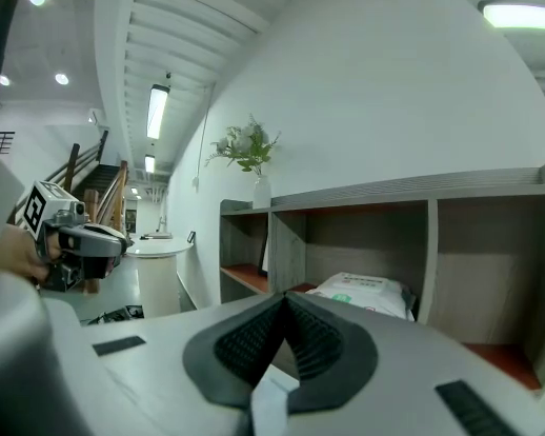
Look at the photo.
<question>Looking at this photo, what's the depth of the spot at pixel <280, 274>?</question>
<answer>Approximately 15.5 in.</answer>
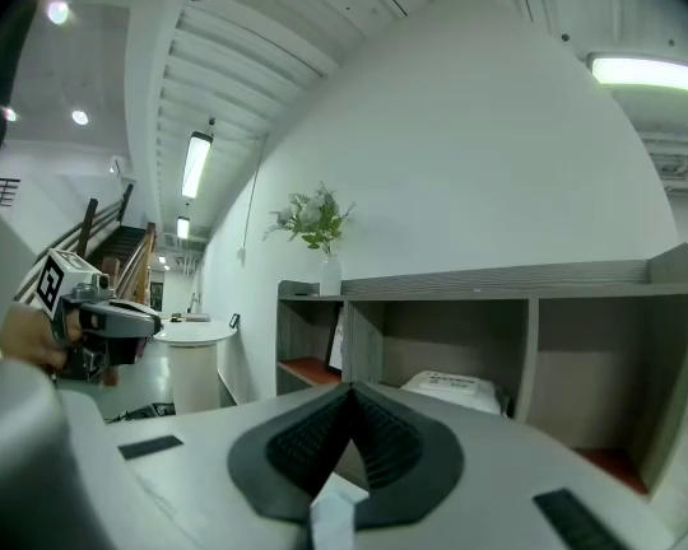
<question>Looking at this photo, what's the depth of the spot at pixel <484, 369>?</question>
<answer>Approximately 11.5 in.</answer>
